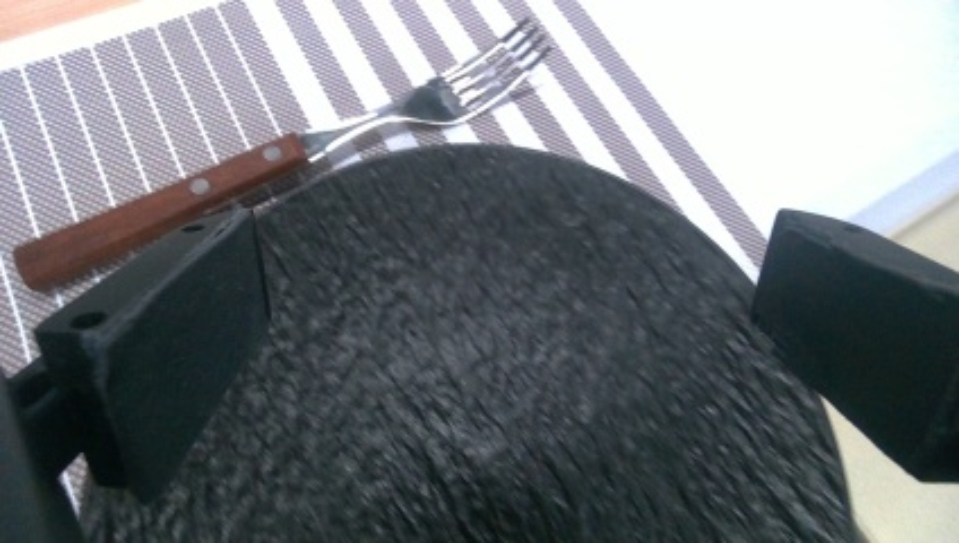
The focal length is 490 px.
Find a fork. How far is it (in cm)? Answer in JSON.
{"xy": [467, 89], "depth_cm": 20.2}
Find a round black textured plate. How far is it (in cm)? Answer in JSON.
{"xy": [516, 383], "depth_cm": 15.8}
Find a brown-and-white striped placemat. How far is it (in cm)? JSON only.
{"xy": [141, 107], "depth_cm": 18.7}
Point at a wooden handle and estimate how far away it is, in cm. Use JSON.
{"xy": [57, 256], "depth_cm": 15.7}
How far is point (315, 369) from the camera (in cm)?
15.1
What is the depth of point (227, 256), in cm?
7.4
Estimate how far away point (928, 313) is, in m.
0.062
